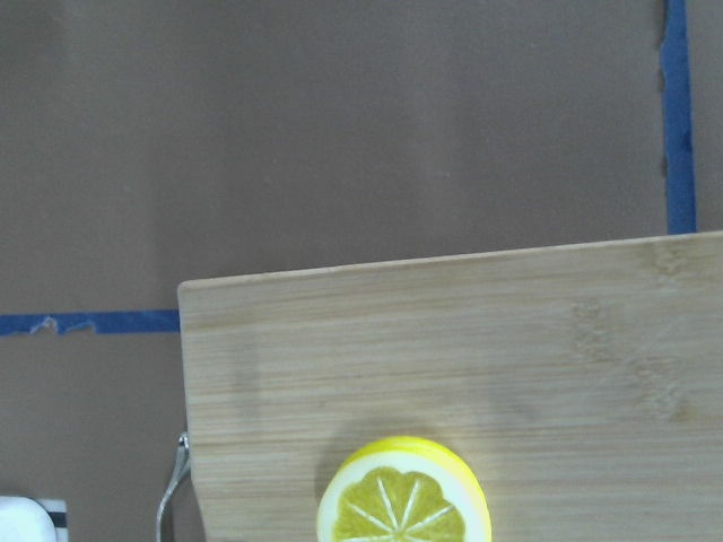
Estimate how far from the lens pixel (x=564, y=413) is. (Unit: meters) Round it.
0.19 meters
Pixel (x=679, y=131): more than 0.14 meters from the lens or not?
yes
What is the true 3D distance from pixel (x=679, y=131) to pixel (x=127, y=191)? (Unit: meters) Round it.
0.23 meters
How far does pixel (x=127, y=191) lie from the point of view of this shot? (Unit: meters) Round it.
0.23 meters
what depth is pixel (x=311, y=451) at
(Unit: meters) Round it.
0.20 meters
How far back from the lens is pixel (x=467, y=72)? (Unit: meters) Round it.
0.21 meters
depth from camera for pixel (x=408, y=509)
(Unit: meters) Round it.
0.18 meters
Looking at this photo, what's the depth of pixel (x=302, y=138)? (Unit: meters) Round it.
0.22 meters
